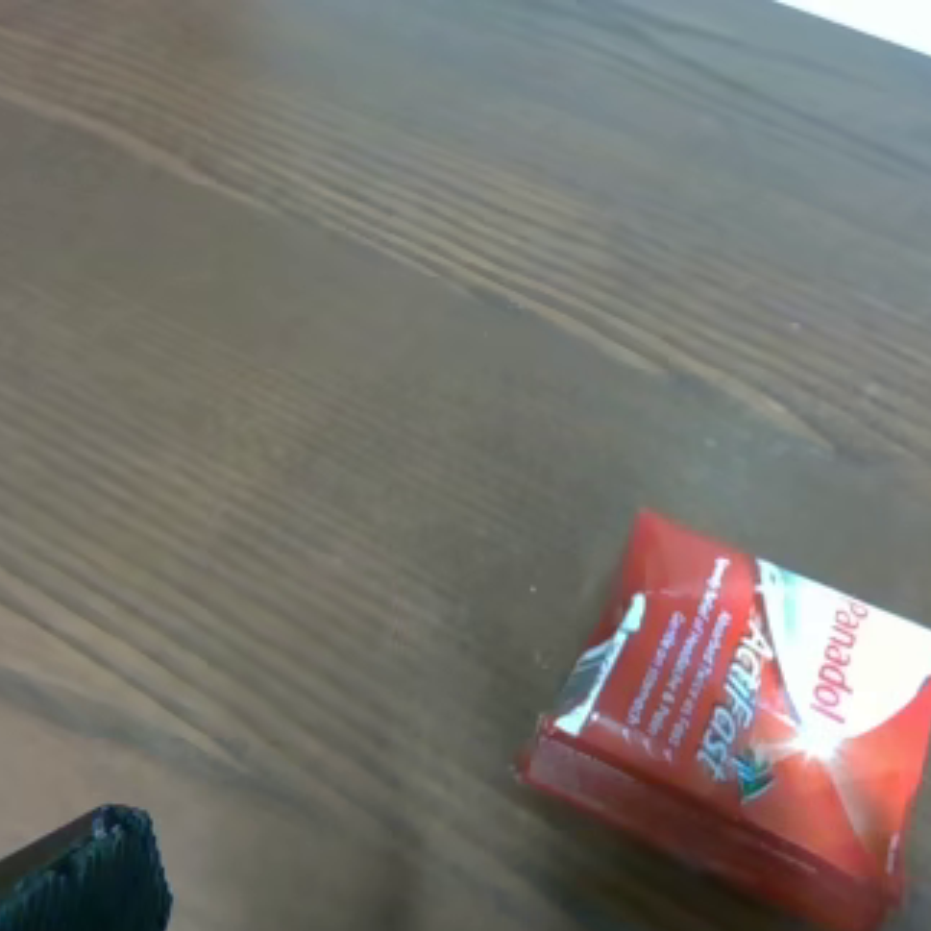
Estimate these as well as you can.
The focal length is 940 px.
Q: If the photo were rotated 360 degrees, which side would the red box near (739, 724) end up on, right or left?
A: Right
Q: After flipping this image so left swaps with right, is the red box near (739, 724) on the left or right?
A: Left
